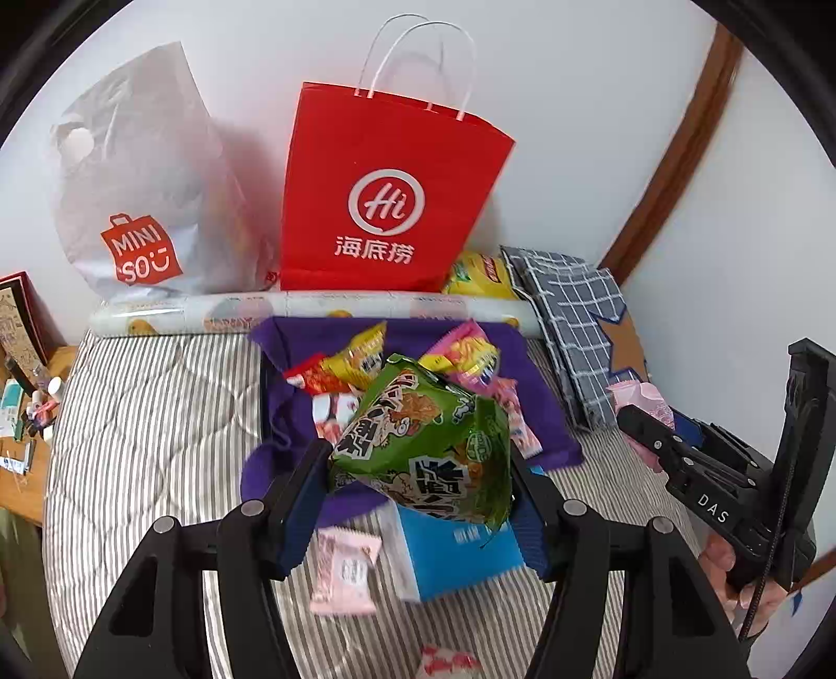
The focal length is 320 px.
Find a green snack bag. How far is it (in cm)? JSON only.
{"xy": [424, 444], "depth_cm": 9.8}
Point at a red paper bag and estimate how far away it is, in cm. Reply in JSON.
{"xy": [387, 194], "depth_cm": 31.5}
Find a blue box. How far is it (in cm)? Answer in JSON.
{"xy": [460, 554], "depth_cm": 21.2}
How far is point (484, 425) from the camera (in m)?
0.10
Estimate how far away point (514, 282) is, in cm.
51.9
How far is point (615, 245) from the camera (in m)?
0.60
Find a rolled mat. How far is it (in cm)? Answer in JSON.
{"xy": [314, 308], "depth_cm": 34.6}
